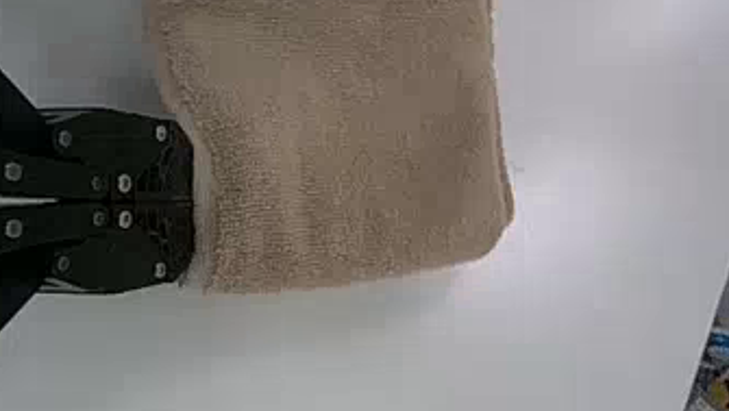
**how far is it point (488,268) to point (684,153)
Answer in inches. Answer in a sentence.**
Measured point to point, point (488,268) and point (684,153) are 10.7 inches apart.

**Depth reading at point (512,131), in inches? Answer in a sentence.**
The photo places point (512,131) at a depth of 13.0 inches.

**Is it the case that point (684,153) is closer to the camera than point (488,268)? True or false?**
false

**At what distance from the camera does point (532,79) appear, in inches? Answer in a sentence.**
The camera sees point (532,79) at a depth of 13.5 inches.

